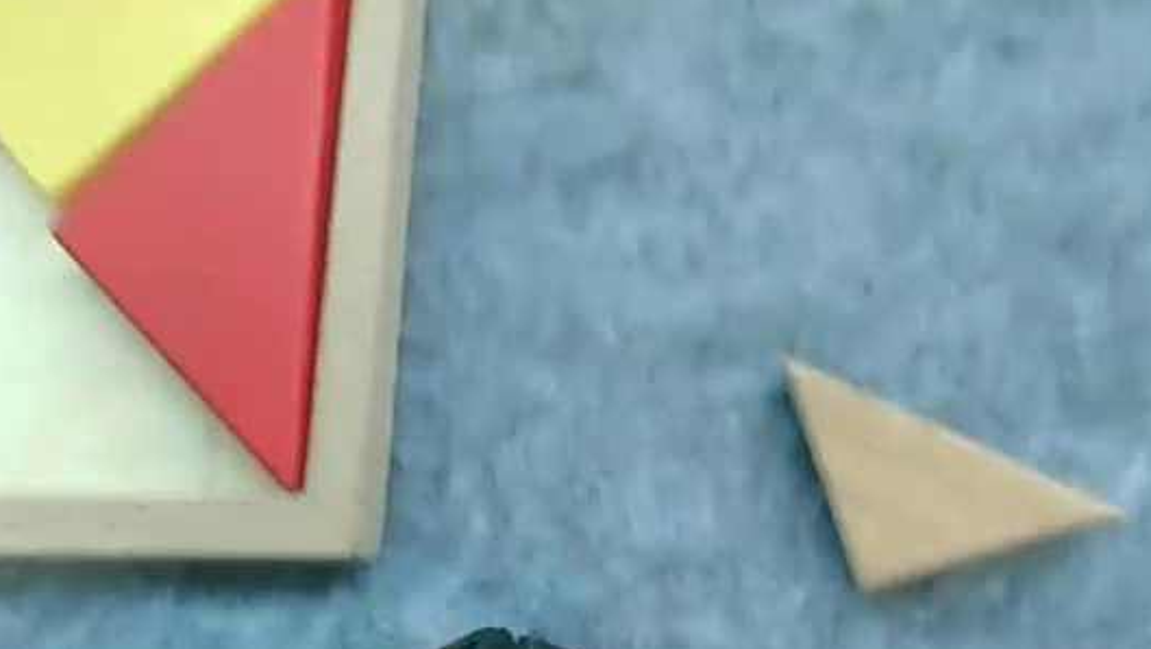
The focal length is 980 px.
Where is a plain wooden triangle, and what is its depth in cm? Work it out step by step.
Pixel: (930, 488)
Edge pixels: (886, 589), (956, 434)
Apparent size = √((956 - 886)² + (589 - 434)²) = 170 px
True size ≈ 2.2 cm
Depth = focal length · true size / apparent size = 980 · 2.2 / 170 = 12.7 cm
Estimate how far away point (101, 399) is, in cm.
16.3
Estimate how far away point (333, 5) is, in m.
0.165
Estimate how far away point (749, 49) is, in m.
0.158
